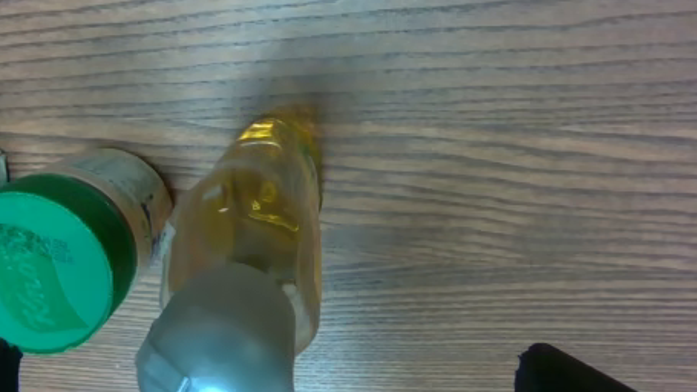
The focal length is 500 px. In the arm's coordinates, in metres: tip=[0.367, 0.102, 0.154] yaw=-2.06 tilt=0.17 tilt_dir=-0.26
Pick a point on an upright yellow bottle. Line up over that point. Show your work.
Upright yellow bottle: at (255, 242)
Going straight down, the gripper lands at: (279, 366)
Error right in the image ≈ -0.008 m
Error up in the image ≈ 0.014 m
Image right, in the arm's axes = (cos(yaw), sin(yaw)) = (cos(-2.06), sin(-2.06)) = (-0.470, -0.883)
Image up, in the arm's axes = (-sin(yaw), cos(yaw)) = (0.883, -0.470)
Move = error right × image right + error up × image up = -0.008 × (-0.470, -0.883) + 0.014 × (0.883, -0.470) = (0.016, 0.000) m
Target = tip + move = (0.367, 0.102) + (0.016, 0.000) = (0.383, 0.102) m
Length of the move = √(0.016² + 0.000²) = 0.016 m
Lined up to begin with (within 0.02 m)? 0.016 < 0.02, so yes
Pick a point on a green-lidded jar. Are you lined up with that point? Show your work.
Green-lidded jar: at (32, 267)
Going straight down, the gripper lands at: (279, 366)
Error right in the image ≈ -0.093 m
Error up in the image ≈ -0.018 m (measured in the arm's xy plane; from this camera angle, the point appears above the landing spot)
Image right, in the arm's axes = (cos(yaw), sin(yaw)) = (cos(-2.06), sin(-2.06)) = (-0.470, -0.883)
Image up, in the arm's axes = (-sin(yaw), cos(yaw)) = (0.883, -0.470)
Move = error right × image right + error up × image up = -0.093 × (-0.470, -0.883) + (-0.018) × (0.883, -0.470) = (0.028, 0.091) m
Target = tip + move = (0.367, 0.102) + (0.028, 0.091) = (0.395, 0.193) m
Length of the move = √(0.028² + 0.091²) = 0.095 m
Lined up (within 0.02 m)? 0.095 ≥ 0.02, so no
